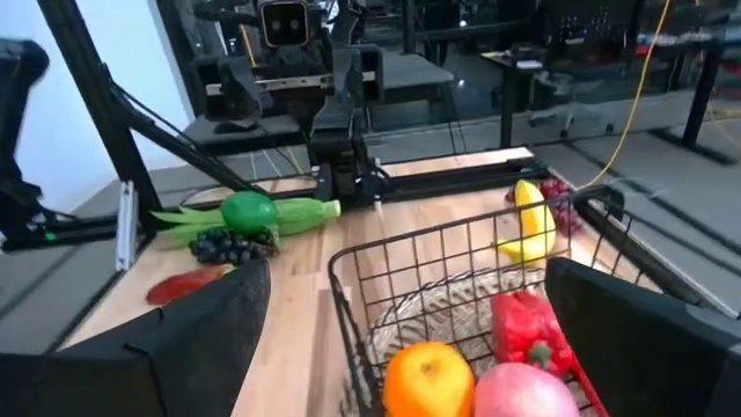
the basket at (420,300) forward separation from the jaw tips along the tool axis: 29.2 centimeters.
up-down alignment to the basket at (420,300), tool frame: Down 20.9 centimeters.
